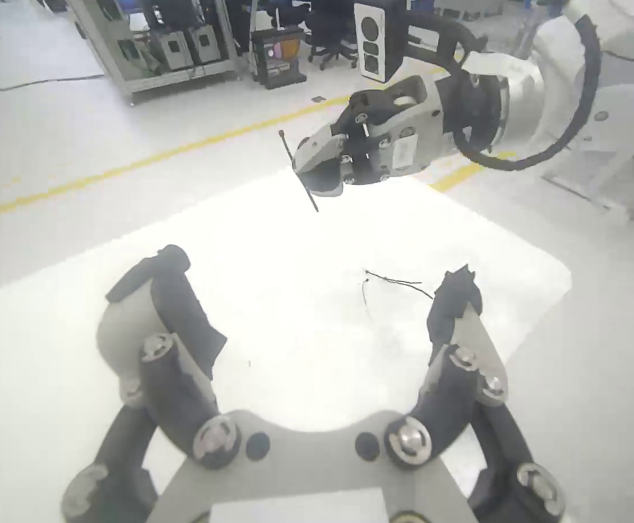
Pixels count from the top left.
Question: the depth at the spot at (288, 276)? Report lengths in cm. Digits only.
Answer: 44.0

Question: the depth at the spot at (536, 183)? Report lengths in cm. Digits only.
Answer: 161.5

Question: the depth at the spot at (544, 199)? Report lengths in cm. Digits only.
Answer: 152.1

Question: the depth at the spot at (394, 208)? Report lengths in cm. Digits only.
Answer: 53.7

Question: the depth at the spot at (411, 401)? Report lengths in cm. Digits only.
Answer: 31.8

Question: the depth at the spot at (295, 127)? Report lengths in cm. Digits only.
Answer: 222.1

